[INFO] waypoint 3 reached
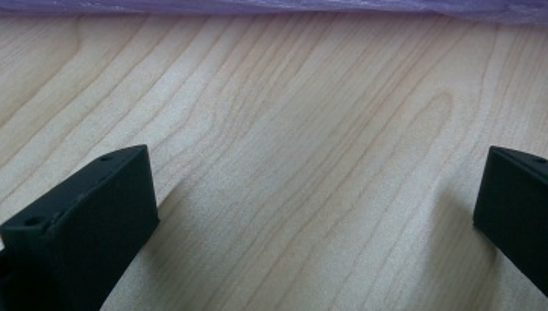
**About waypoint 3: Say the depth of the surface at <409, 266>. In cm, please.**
9.0 centimetres

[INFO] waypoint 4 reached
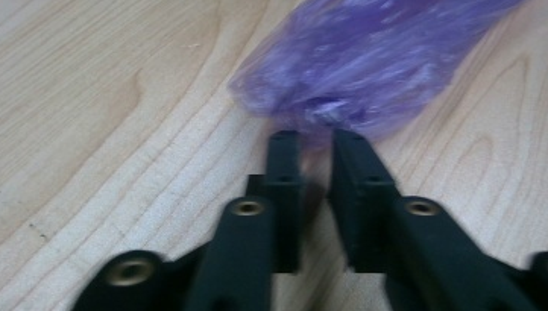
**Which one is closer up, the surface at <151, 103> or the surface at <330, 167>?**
the surface at <330, 167>

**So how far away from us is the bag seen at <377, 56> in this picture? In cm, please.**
12.3 centimetres

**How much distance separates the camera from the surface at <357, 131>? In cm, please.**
10.8 centimetres

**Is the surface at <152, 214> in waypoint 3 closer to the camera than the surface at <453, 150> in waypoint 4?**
yes

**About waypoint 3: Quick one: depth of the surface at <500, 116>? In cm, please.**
10.8 centimetres

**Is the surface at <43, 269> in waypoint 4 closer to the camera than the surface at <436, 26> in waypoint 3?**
yes

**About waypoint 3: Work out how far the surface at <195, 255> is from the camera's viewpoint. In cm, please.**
9.3 centimetres

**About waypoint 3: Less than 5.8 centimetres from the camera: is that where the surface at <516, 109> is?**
no

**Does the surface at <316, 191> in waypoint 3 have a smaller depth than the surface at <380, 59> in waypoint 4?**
yes

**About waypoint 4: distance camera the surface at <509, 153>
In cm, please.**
11.5 centimetres

